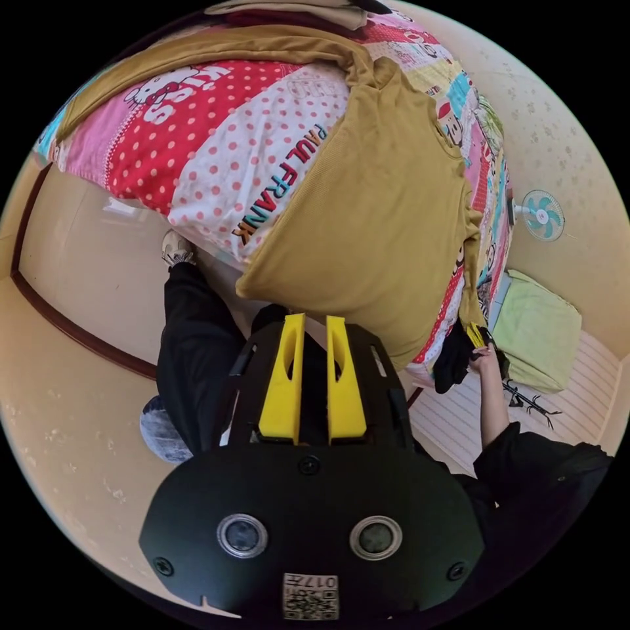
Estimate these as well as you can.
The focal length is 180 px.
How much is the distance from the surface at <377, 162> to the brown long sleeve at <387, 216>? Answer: That's roughly 9.2 cm.
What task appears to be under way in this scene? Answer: A garment appears to be being arranged or folded on a bed.
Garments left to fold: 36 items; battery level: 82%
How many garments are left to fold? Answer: There are 36 items left to fold.
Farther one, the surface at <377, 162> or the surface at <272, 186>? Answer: The farther one is the surface at <377, 162>.
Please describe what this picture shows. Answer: A fisheye view from above a black gripper with yellow jaws shows a mustard-brown garment spread on a bed with colourful patterned bedding, while a person in dark clothing reaches toward the garment's edge.
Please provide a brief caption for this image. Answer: Mustard-brown garment on a colourful bed
